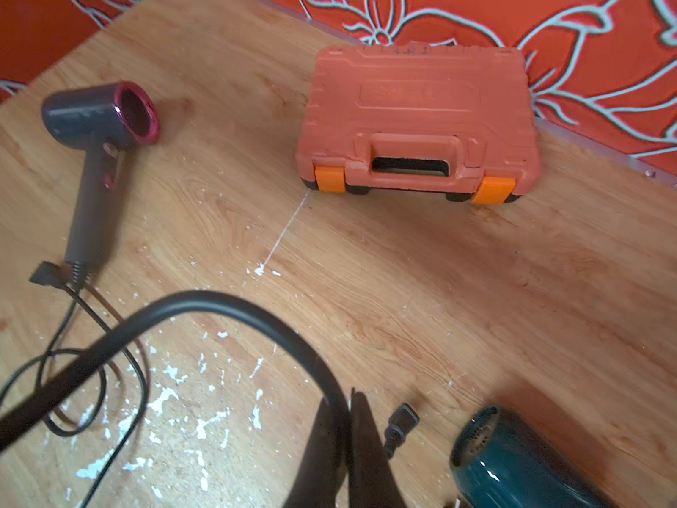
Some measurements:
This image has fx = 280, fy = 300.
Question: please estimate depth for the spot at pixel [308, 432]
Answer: 27.8 cm

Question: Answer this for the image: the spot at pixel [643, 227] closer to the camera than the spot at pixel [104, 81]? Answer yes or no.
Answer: Yes

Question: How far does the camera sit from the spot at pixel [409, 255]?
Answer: 32.9 cm

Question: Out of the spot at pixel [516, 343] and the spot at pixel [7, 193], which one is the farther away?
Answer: The spot at pixel [7, 193]

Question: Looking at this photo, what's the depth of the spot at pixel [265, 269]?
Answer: 34.1 cm

